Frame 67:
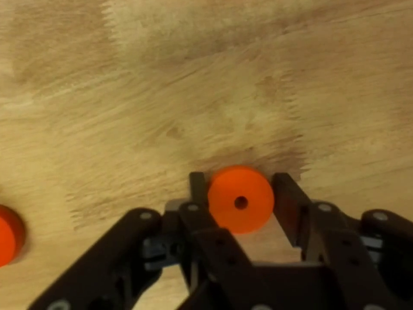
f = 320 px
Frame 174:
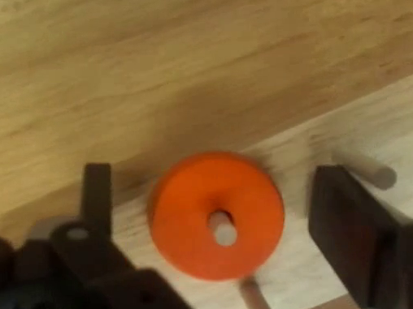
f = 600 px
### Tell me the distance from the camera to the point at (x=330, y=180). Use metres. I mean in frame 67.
0.179

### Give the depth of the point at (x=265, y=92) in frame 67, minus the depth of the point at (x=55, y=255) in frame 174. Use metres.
0.056

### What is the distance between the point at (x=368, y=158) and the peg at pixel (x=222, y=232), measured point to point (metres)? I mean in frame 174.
0.053

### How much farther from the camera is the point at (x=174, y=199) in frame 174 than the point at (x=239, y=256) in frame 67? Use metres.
0.071

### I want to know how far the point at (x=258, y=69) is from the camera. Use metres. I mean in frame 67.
0.168

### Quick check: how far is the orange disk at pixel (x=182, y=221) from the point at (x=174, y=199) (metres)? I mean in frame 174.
0.006

